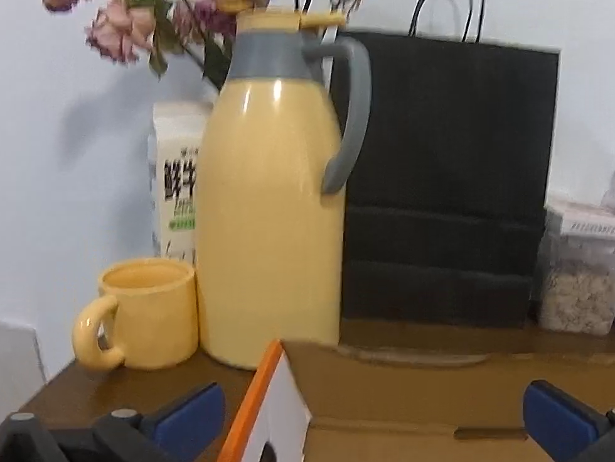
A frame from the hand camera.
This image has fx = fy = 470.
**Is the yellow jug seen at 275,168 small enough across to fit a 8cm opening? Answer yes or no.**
No.

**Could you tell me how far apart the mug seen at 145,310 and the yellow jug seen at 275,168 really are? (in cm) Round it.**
16cm.

